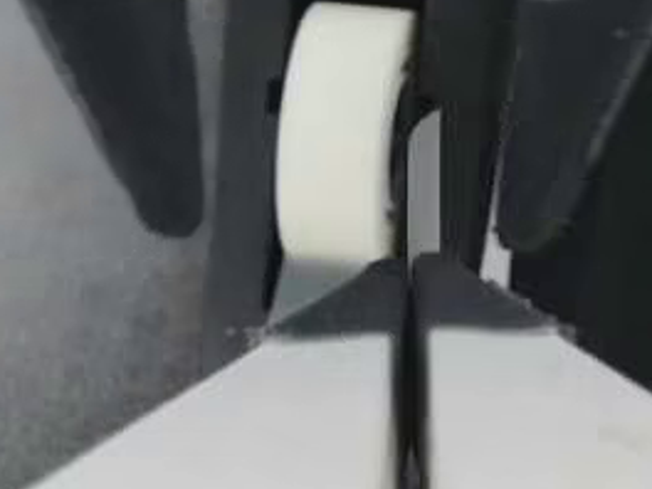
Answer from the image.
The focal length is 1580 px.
(1) distance from camera to the point at <171, 275>?
A) 672 millimeters B) 363 millimeters
Solution: B)
(2) distance from camera to the point at <58, 275>?
A) 208 millimeters B) 367 millimeters C) 646 millimeters
Solution: B)
(3) distance from camera to the point at <127, 235>?
A) 365 millimeters B) 149 millimeters C) 234 millimeters
Solution: A)
(4) distance from camera to the point at <356, 33>?
A) 146 millimeters B) 608 millimeters C) 298 millimeters D) 1242 millimeters
Solution: C)
(5) distance from camera to the point at <631, 351>?
A) 706 millimeters B) 345 millimeters
Solution: B)
(6) distance from camera to the point at <290, 117>?
A) 292 millimeters B) 1374 millimeters C) 633 millimeters D) 2982 millimeters
Solution: A)
(7) In this image, is the point at <114, 391> over 300 millimeters away from the camera?
A) Yes B) No
Solution: A)
(8) How much distance lies between the point at <631, 351> and the point at <171, 275>, point to point?
A) 53 millimeters B) 13 millimeters C) 27 millimeters D) 105 millimeters
Solution: D)
